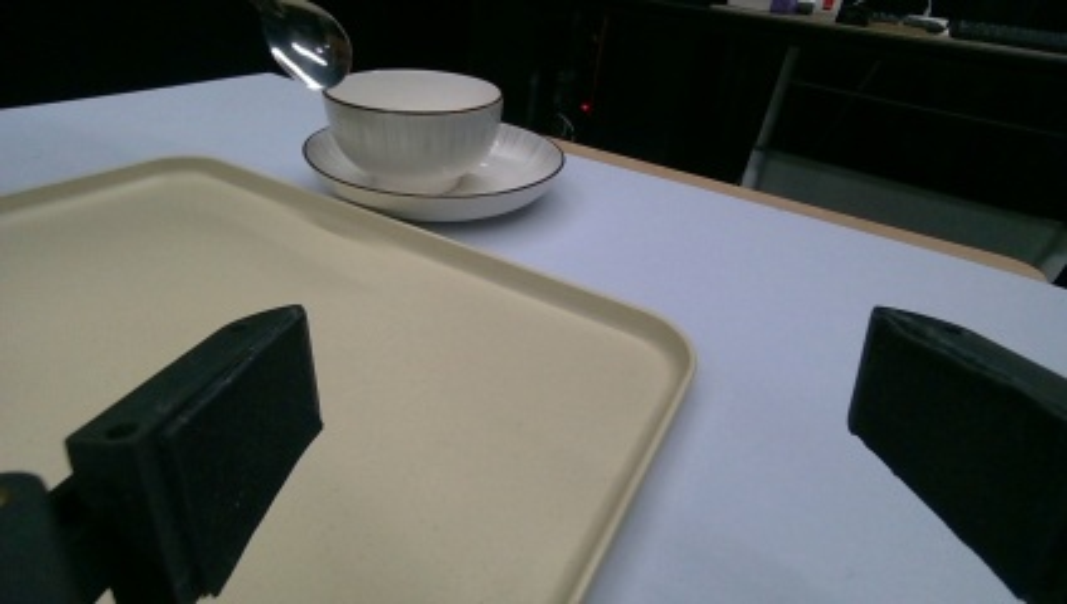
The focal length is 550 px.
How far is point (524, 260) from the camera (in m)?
0.32
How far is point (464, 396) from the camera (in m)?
0.22
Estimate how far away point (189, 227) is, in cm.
31.3
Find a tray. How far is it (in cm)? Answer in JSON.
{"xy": [504, 381], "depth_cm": 22.9}
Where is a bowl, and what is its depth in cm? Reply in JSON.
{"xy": [413, 119], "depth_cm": 30.7}
